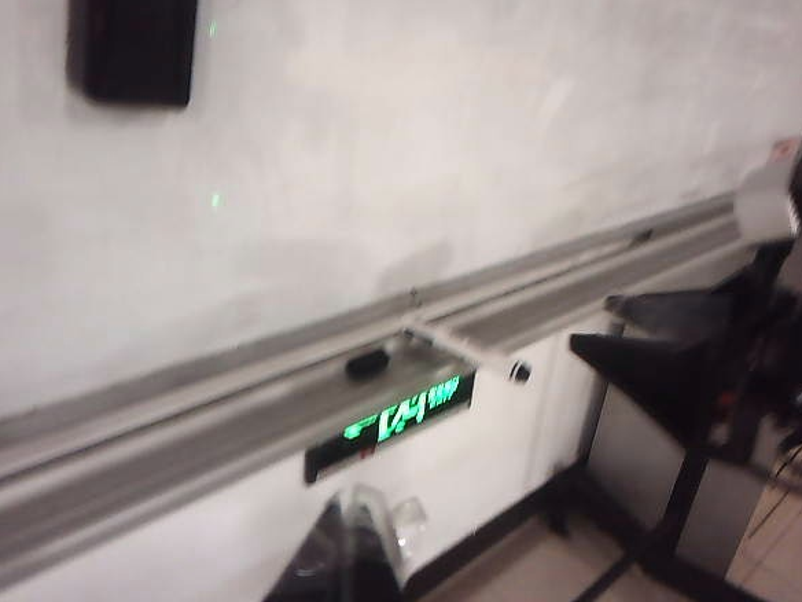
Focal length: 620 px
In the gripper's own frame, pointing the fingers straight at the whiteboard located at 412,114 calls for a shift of 11 mm to the right and 36 mm down.
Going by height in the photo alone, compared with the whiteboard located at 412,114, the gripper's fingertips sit lower.
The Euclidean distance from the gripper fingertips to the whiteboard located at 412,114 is 377 mm.
